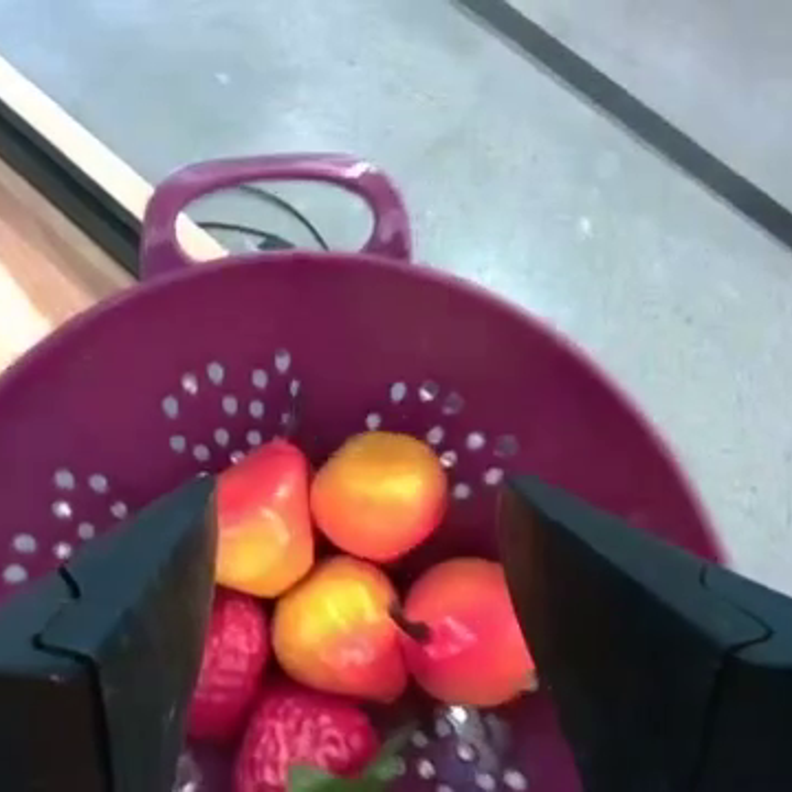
1. Left or right of the gripper: the strawberry located at (238, 641)?
left
2. What forward distance along the tool axis separates the fingertips from the strawberry located at (238, 641) in inches?
1.2 inches
